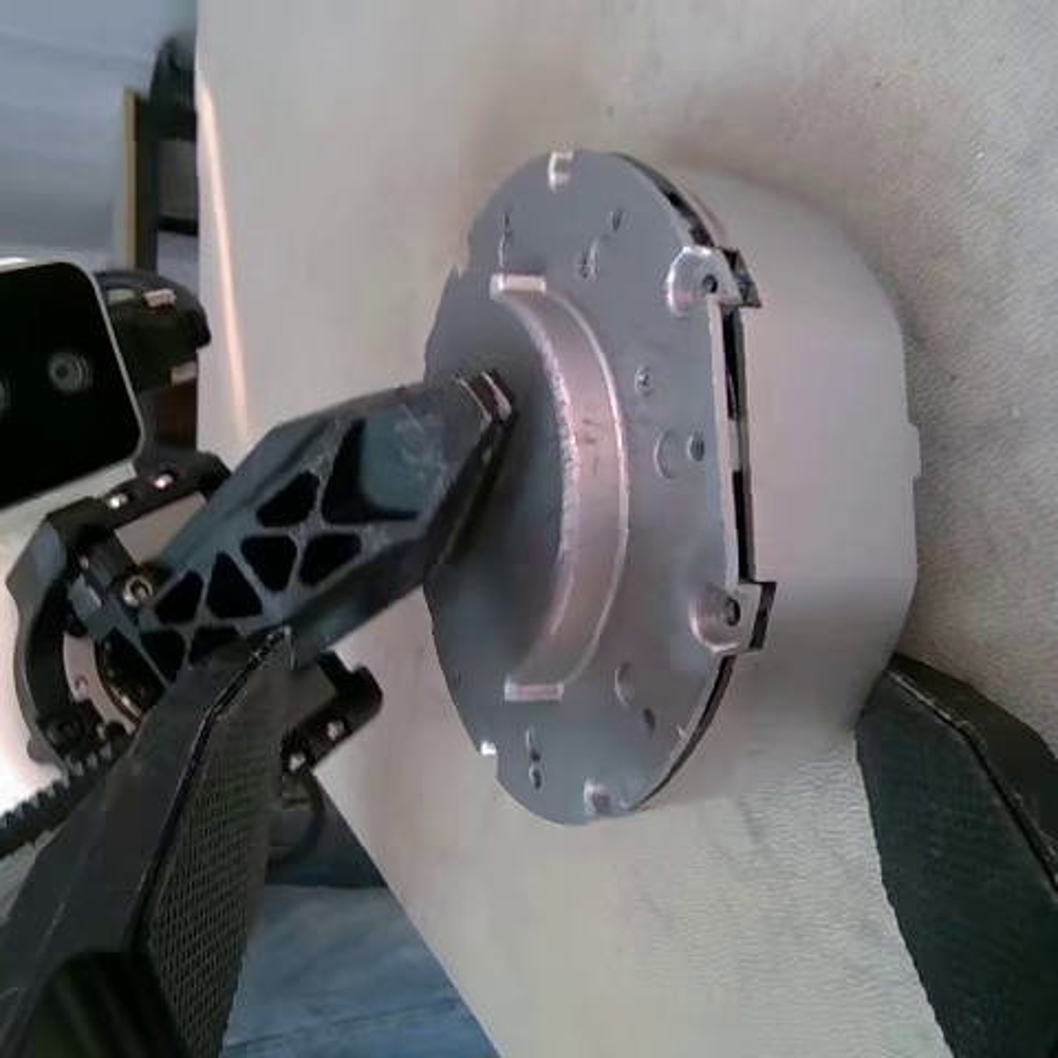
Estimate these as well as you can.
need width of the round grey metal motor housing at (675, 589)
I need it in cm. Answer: 5.0 cm
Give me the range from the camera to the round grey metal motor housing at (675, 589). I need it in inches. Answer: 3.6 in
